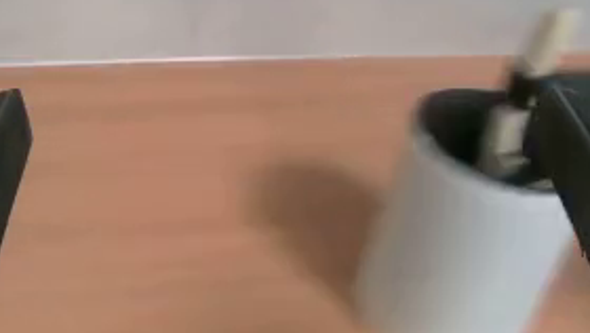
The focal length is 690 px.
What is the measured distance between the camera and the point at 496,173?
1.714ft

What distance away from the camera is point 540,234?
519 millimetres

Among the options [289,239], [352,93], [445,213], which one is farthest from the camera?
[352,93]

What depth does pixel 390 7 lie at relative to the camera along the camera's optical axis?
1.05 metres

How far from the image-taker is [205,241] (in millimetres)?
657

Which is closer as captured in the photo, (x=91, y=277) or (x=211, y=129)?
(x=91, y=277)

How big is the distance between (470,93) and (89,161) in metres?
0.40

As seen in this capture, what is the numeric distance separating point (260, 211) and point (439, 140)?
0.22 meters

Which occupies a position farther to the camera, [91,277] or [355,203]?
[355,203]

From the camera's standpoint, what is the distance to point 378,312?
0.60 metres

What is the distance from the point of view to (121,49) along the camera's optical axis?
93.7cm

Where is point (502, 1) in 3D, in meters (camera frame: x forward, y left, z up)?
(1.121, -0.331, 0.268)

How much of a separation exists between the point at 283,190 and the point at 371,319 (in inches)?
7.21

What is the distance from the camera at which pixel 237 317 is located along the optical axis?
0.59 metres

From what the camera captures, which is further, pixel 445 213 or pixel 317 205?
pixel 317 205

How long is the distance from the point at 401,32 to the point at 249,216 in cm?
51.8

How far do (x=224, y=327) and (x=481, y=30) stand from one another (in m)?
0.77

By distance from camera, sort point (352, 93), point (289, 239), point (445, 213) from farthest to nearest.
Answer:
point (352, 93) → point (289, 239) → point (445, 213)

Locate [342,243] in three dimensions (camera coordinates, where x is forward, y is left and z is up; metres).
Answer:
(0.692, -0.045, -0.076)

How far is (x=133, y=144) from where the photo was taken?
2.487ft

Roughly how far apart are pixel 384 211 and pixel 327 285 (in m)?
0.10

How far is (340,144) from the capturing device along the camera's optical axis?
837mm

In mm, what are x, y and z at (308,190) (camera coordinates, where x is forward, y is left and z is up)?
(751, -13, -25)
